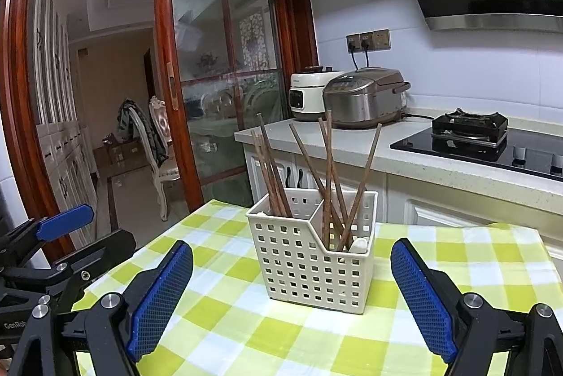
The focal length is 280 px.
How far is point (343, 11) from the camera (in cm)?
126.2
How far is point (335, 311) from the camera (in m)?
0.34
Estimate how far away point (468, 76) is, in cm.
89.4
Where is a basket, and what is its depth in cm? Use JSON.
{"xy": [301, 272], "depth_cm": 33.4}
